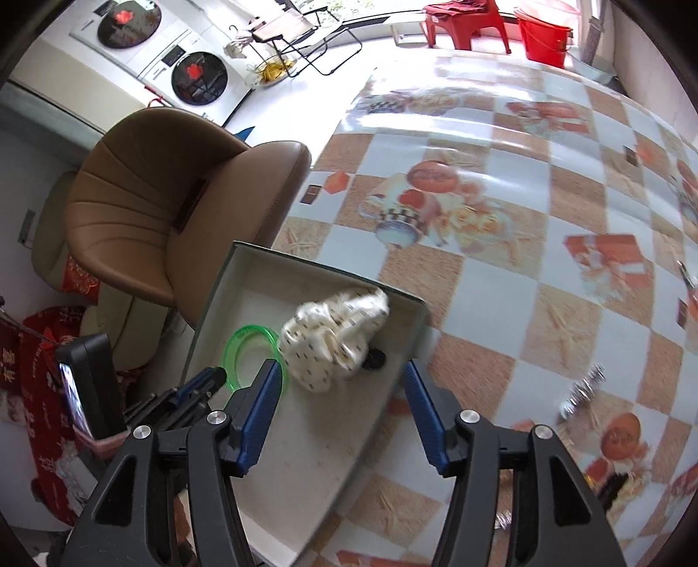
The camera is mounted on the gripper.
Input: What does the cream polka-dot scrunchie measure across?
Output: Approximately 8.8 cm.
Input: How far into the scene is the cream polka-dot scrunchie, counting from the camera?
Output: Approximately 17.2 cm.
